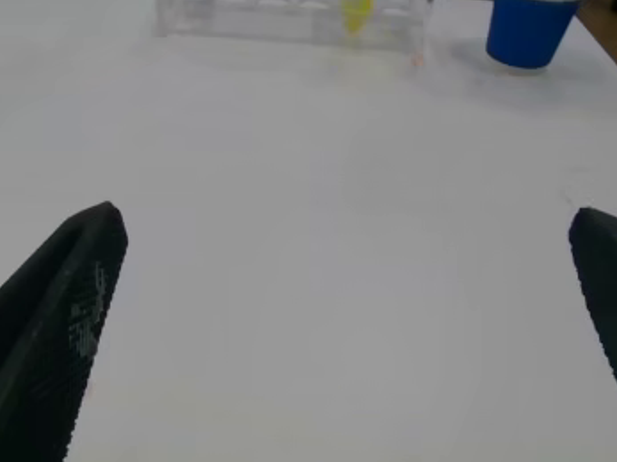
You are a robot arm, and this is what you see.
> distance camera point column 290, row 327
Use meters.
Close to 0.286 m.
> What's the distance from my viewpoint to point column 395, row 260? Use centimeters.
Roughly 32.7 cm.
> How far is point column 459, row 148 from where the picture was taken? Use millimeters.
Roughly 420 mm from the viewpoint.
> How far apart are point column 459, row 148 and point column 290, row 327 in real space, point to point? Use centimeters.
It's about 20.8 cm.
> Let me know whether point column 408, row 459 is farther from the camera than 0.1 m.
Yep.
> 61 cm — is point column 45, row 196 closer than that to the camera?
Yep.
